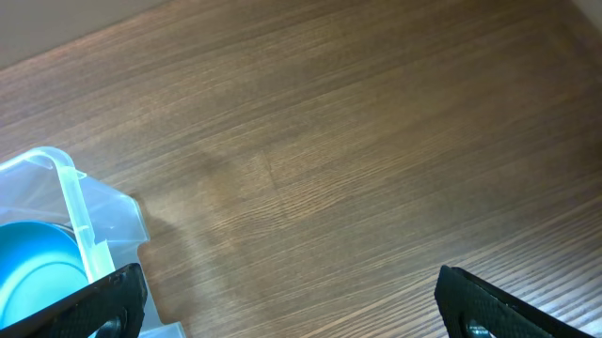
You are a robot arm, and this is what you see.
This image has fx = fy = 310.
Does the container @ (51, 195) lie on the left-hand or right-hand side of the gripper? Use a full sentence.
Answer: Aligning the TCP with the container @ (51, 195) requires a shift to the left.
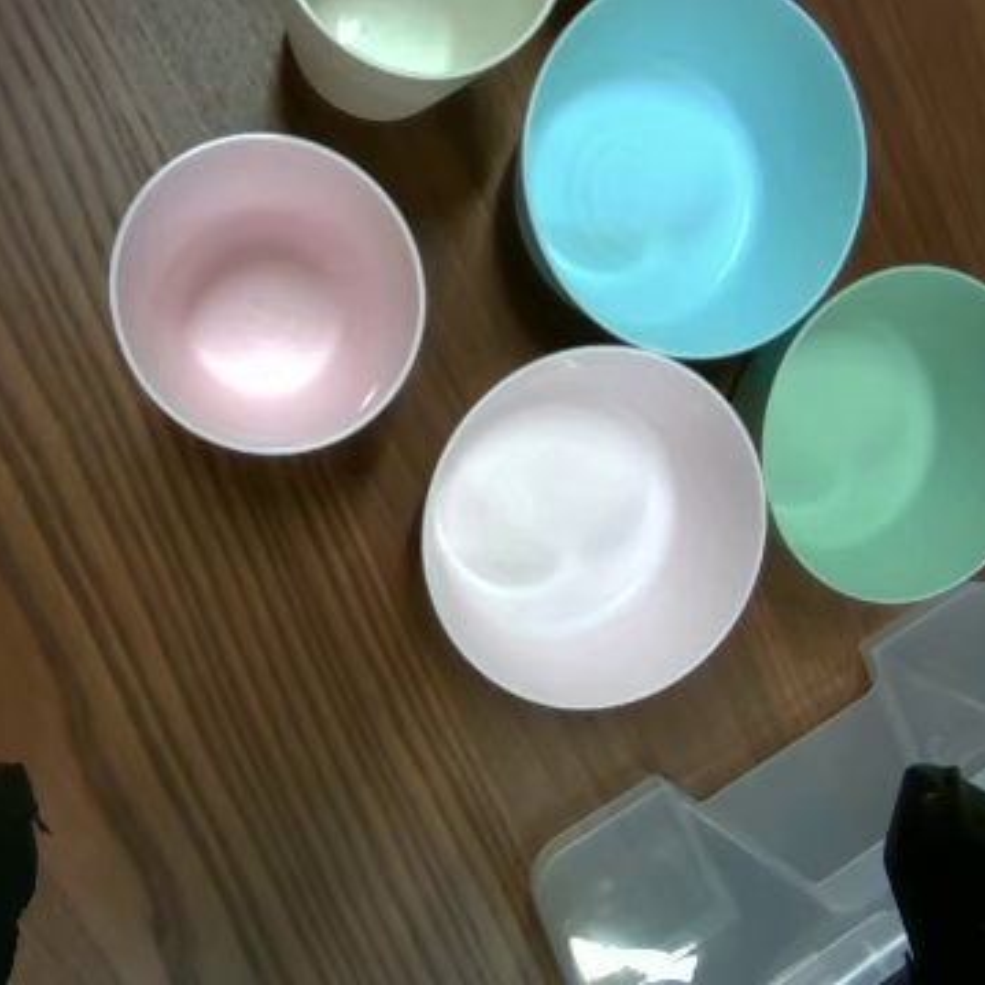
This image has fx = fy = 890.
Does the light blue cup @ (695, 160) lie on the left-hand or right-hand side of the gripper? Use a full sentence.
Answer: Aligning the TCP with the light blue cup @ (695, 160) requires a shift to the right.
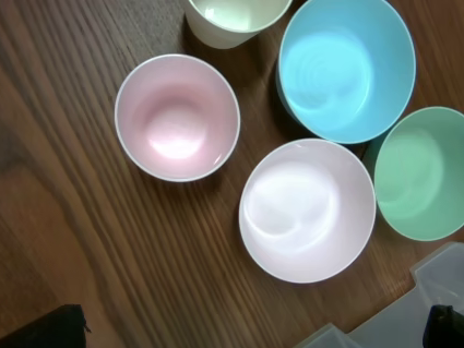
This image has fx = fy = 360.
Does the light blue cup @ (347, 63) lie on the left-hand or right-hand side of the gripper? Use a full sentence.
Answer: Aligning the TCP with the light blue cup @ (347, 63) requires a shift to the right.
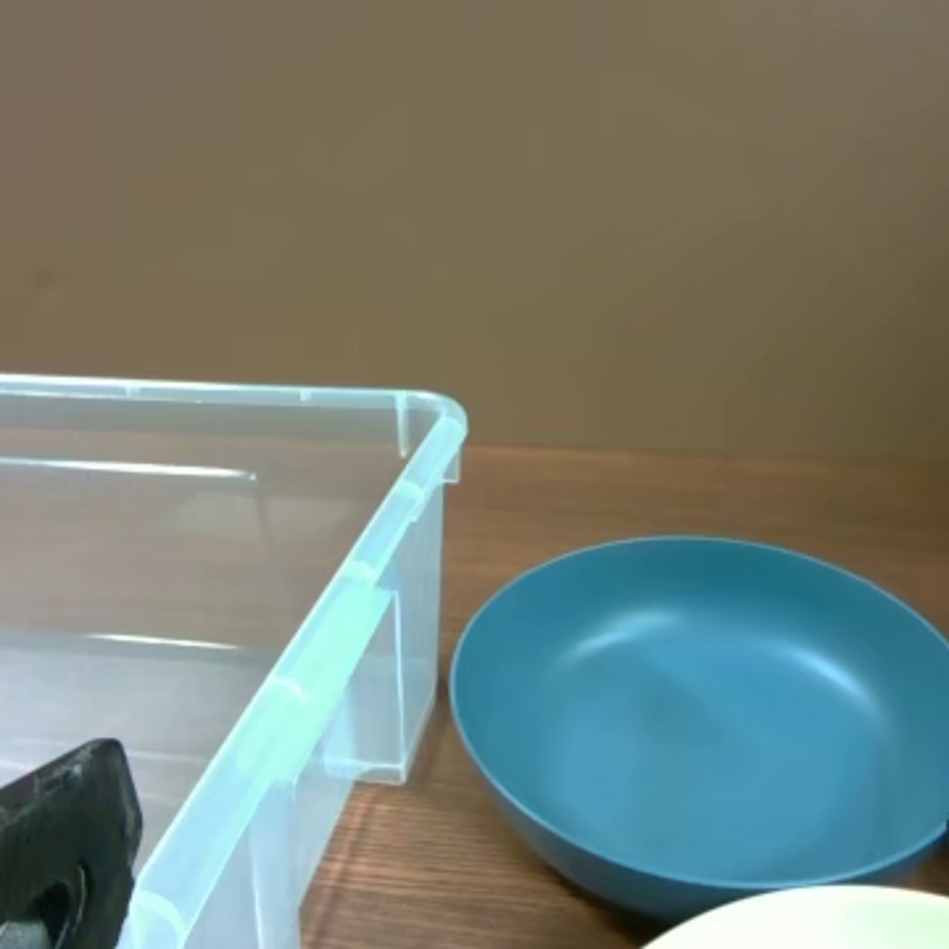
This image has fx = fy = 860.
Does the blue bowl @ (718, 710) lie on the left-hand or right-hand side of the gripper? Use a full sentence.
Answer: Aligning the TCP with the blue bowl @ (718, 710) requires a shift to the right.
